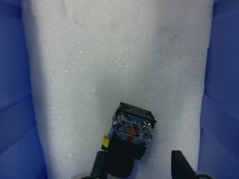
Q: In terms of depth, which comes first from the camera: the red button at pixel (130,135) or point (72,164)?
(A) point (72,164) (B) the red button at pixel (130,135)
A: B
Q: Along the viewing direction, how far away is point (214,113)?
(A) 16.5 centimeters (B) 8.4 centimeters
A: A
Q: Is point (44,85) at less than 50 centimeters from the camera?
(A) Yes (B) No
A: A
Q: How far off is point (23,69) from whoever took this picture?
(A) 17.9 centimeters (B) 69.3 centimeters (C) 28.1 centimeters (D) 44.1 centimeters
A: A
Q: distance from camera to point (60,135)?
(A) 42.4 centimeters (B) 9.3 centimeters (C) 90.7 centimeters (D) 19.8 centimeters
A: D
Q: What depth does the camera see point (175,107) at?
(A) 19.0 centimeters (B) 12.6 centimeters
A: A
